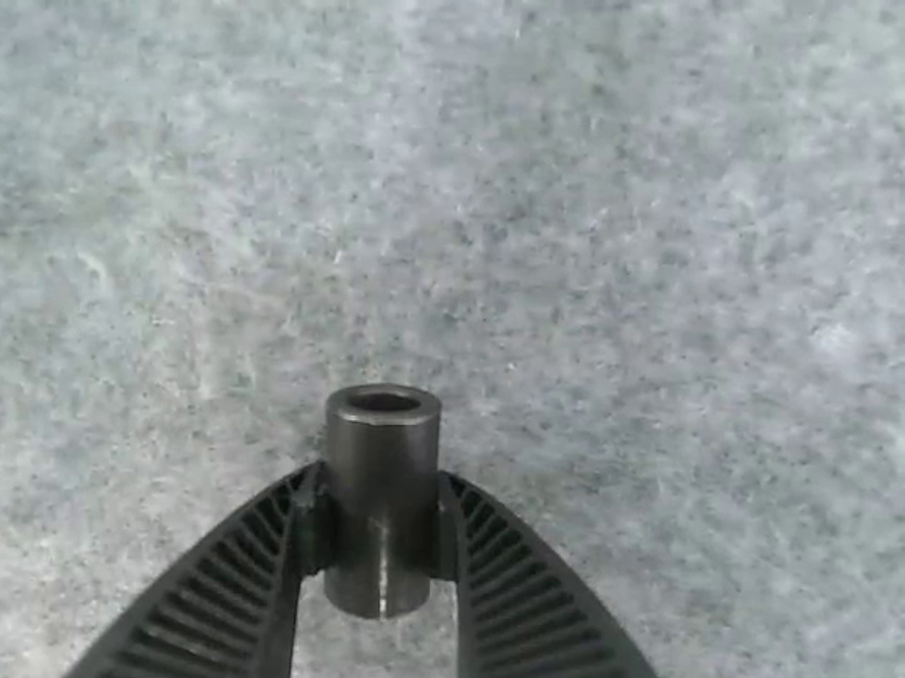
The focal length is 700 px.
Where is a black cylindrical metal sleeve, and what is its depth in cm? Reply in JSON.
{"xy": [382, 428], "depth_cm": 11.4}
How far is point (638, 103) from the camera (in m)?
0.142
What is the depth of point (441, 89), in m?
0.143
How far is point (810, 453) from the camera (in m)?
0.138
